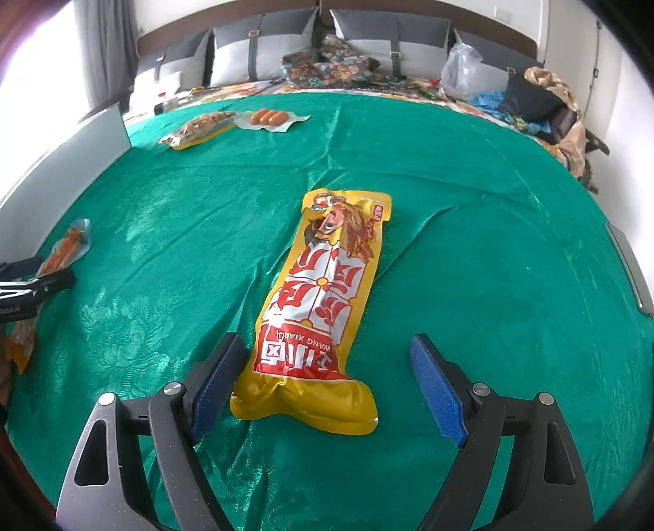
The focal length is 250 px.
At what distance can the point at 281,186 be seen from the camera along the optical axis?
205 mm

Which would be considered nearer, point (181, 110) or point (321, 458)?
point (321, 458)

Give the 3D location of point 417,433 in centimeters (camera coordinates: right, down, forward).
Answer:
(4.2, 7.3, 9.1)

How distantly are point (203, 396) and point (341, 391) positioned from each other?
5.3cm

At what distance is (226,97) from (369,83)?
1.791ft

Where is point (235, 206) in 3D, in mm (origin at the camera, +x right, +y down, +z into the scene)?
(-70, -52, 190)

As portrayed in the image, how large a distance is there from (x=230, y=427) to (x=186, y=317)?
6.7 centimetres

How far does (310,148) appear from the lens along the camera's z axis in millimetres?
251

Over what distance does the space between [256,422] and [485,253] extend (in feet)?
0.589

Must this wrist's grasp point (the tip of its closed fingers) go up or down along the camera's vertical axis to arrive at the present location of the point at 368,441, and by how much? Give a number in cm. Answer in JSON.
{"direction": "down", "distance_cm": 3.8}

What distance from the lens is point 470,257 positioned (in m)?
0.154

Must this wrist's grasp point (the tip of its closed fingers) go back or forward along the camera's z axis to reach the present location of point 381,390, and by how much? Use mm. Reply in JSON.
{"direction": "back", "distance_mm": 24}

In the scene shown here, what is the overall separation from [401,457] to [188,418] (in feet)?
0.288

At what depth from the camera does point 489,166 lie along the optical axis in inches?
9.63

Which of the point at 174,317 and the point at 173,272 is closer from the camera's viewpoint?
the point at 174,317

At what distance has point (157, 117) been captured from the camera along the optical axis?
0.467 m

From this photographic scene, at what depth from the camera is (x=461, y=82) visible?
30.69 inches

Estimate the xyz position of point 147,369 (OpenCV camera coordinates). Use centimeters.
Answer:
(-9.7, 5.5, 10.7)

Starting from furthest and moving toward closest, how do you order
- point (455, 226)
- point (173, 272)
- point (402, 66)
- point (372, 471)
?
point (402, 66) > point (455, 226) > point (173, 272) > point (372, 471)

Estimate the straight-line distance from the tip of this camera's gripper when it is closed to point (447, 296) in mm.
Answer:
75

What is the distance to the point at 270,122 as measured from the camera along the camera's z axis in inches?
11.79

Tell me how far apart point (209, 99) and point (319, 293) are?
1093 mm

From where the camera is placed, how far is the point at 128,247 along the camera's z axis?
166 mm

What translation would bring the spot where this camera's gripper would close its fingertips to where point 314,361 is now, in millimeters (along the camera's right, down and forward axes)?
(-5, 0, -32)

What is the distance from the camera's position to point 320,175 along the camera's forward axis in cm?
21.4

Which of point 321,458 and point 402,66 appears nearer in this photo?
point 321,458

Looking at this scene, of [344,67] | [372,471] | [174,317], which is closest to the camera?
[372,471]
